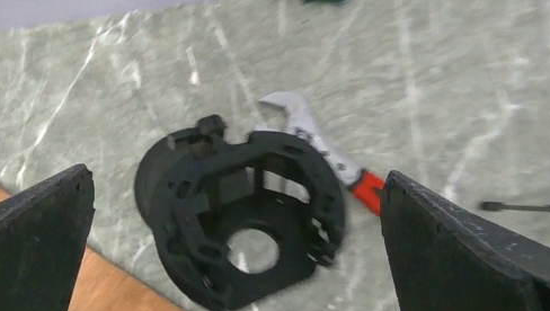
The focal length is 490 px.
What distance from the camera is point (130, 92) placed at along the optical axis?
48.2cm

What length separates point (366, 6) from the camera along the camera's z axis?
57.0cm

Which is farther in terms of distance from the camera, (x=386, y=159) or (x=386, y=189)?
(x=386, y=159)

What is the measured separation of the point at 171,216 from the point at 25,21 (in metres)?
0.336

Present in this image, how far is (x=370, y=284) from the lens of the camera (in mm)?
483

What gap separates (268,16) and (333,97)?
0.117 meters

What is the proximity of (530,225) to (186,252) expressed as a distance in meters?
0.434

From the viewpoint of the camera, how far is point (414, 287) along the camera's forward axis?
0.122 m

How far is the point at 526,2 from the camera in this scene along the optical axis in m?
0.624

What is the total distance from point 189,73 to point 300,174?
264 mm

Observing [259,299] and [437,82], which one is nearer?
[259,299]

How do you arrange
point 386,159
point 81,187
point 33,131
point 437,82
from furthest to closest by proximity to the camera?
point 437,82
point 386,159
point 33,131
point 81,187

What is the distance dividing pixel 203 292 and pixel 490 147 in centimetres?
42.1

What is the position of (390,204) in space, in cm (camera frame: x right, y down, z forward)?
(3.3, 1.4, 14.1)

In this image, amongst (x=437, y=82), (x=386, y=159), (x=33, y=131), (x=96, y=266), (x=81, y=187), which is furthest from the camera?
(x=437, y=82)

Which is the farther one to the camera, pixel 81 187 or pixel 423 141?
pixel 423 141

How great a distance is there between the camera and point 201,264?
9.60 inches

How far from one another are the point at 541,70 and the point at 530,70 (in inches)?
0.62

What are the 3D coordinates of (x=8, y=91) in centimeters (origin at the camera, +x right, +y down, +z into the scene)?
(-25.8, -6.1, 45.7)

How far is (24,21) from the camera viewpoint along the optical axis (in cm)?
46.8

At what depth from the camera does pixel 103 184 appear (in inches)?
17.88

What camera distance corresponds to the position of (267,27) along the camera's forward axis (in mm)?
535

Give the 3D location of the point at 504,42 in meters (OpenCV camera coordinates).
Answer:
(0.282, -0.140, 0.598)
